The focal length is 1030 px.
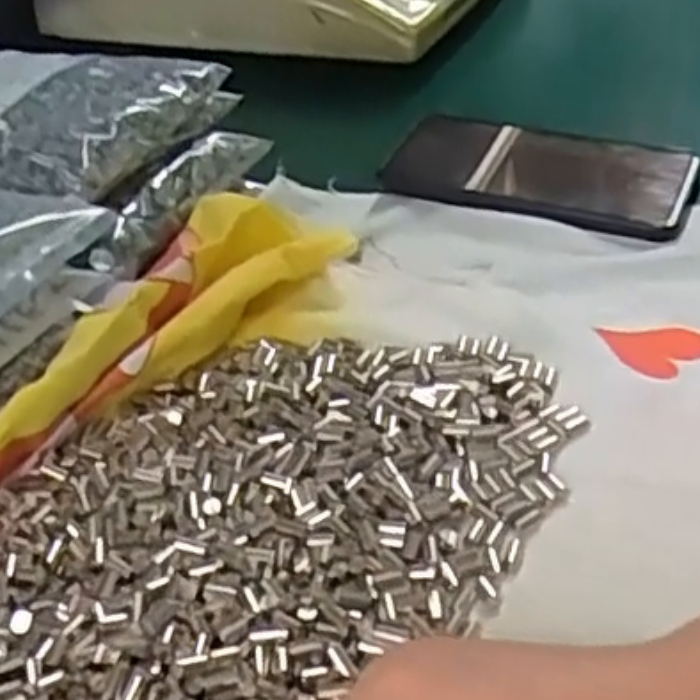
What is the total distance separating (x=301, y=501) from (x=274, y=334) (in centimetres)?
12.4

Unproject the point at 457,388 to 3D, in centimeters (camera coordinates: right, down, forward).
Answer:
(4.5, 1.6, 43.1)

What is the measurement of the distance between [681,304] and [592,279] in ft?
0.14

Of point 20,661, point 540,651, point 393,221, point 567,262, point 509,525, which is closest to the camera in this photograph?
point 540,651

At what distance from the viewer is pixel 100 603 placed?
1.123 feet

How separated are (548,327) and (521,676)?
249 mm

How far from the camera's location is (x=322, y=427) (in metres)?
0.41

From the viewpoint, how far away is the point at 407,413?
1.383 feet

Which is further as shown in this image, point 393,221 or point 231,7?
point 231,7

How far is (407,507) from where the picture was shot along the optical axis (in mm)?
381

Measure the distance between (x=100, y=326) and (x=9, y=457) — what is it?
0.06 m

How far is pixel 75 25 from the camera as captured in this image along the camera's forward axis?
2.564 feet

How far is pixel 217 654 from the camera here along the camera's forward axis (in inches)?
12.85

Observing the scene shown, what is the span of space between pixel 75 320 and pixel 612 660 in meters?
0.28

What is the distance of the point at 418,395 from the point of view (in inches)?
17.04

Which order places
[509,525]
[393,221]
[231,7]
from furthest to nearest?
1. [231,7]
2. [393,221]
3. [509,525]

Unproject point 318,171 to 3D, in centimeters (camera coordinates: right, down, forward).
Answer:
(-2.6, -15.1, 86.1)

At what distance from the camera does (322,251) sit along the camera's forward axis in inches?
19.35

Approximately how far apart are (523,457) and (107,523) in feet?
0.52

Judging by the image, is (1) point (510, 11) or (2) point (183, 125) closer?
(2) point (183, 125)

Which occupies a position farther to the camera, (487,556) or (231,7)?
(231,7)

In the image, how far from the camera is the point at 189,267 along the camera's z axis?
1.521ft

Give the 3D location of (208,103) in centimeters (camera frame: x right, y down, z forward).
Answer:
(-7.5, -13.1, 53.9)
